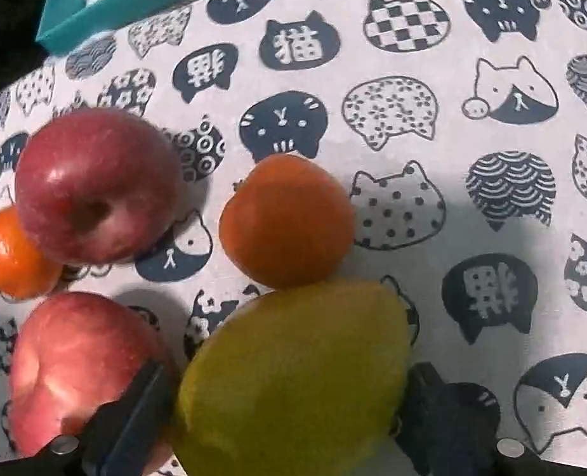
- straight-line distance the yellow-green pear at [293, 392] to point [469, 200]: 10.5 centimetres
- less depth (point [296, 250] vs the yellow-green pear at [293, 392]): the yellow-green pear at [293, 392]
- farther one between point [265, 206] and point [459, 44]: point [459, 44]
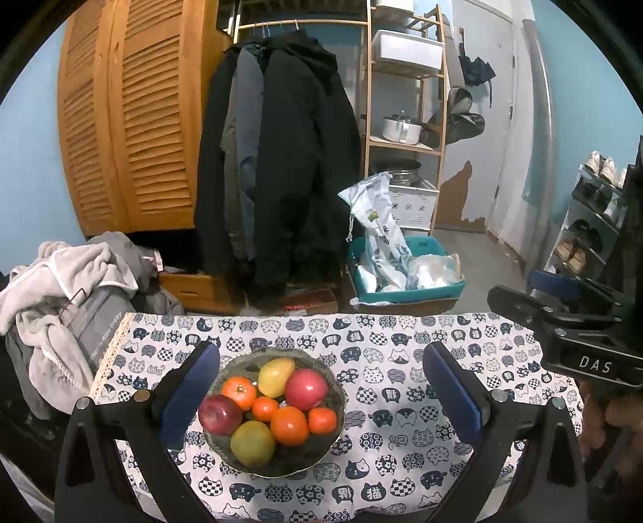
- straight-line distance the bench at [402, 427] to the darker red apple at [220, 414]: 29.7 centimetres
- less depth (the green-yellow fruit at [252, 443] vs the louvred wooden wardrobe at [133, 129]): the green-yellow fruit
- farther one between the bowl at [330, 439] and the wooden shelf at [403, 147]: the wooden shelf
